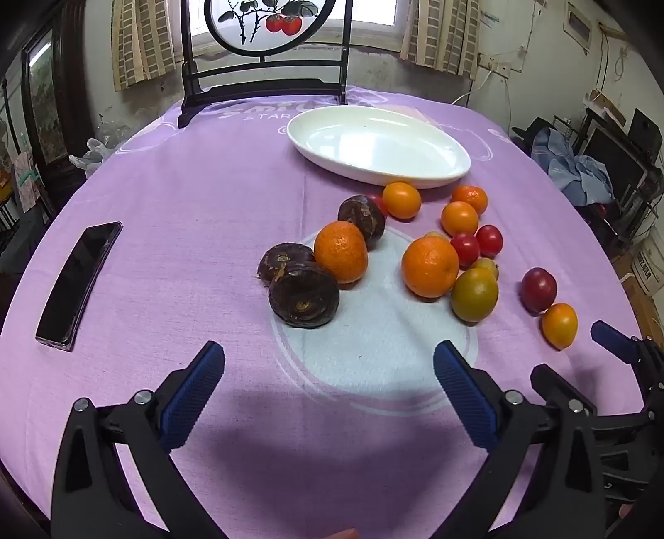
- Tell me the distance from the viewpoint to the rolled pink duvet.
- There isn't a rolled pink duvet in this view.
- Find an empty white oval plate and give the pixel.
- (380, 145)
